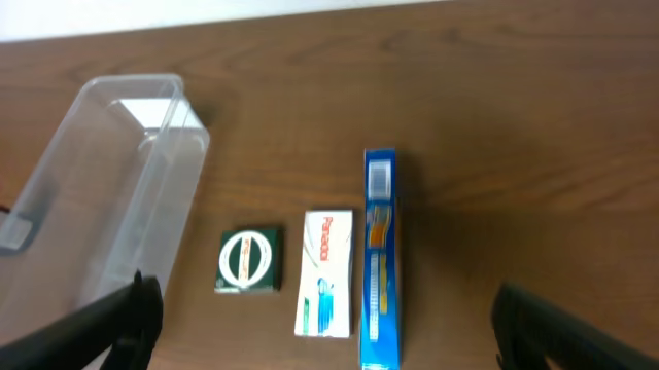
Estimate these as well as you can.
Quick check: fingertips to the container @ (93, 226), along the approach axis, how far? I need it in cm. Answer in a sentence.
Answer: The container @ (93, 226) lies ahead of the gripper tips, along the gripper axis, by 28.0 centimeters.
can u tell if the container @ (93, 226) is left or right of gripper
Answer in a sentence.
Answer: Relative to my fingers, the container @ (93, 226) is on my left.
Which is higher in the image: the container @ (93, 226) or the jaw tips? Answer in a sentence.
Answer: In the image, the container @ (93, 226) appears higher than the jaw tips.
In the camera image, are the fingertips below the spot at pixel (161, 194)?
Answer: Yes.
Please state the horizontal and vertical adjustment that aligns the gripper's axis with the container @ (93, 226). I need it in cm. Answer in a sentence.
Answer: The sideways and vertical offset from the gripper's axis to the container @ (93, 226) is 29.4 centimeters to the left and 15.0 centimeters down.
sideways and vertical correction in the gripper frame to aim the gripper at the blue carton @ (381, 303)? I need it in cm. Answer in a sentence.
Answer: Aligning the claw with the blue carton @ (381, 303) in gripper coordinates takes 3.8 centimeters to the right and 10.1 centimeters down.
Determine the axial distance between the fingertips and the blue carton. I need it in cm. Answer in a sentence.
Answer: The forward offset of the blue carton from the gripper's fingertips along the approach axis is 10.5 centimeters.
